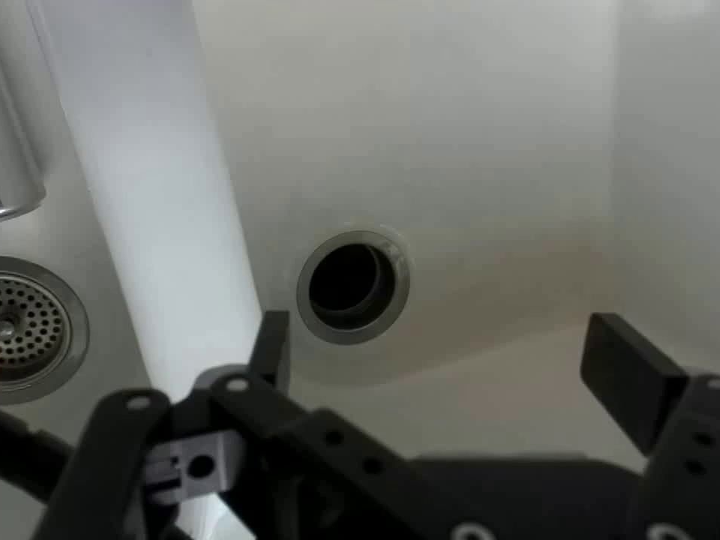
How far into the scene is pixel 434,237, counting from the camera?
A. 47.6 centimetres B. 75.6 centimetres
A
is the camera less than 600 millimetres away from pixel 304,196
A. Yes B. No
A
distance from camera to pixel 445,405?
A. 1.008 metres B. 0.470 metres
B
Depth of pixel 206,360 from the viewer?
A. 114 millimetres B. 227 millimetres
B
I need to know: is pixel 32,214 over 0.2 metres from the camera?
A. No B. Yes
B
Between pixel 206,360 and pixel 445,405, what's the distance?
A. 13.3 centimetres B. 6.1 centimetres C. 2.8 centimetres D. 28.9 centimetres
D
